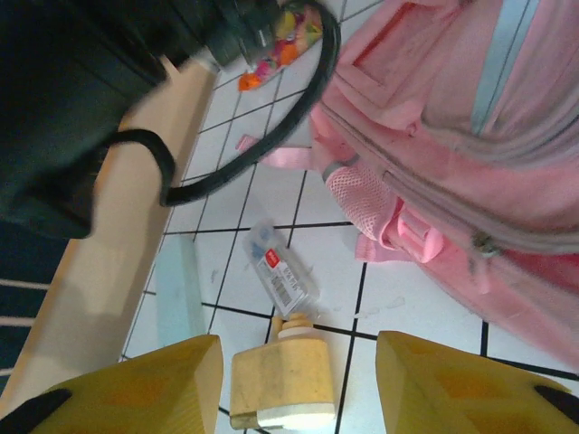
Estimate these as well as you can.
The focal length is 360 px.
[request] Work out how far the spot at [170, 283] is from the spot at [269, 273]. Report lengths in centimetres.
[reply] ~18.5 centimetres
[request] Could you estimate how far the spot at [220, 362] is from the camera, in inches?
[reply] ~3.6 inches
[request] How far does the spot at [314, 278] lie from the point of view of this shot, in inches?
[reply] ~13.7 inches
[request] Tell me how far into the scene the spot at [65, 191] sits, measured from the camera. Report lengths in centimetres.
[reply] ~8.3 centimetres
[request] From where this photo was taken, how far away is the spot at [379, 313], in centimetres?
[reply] ~28.8 centimetres
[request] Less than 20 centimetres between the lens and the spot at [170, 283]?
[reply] No
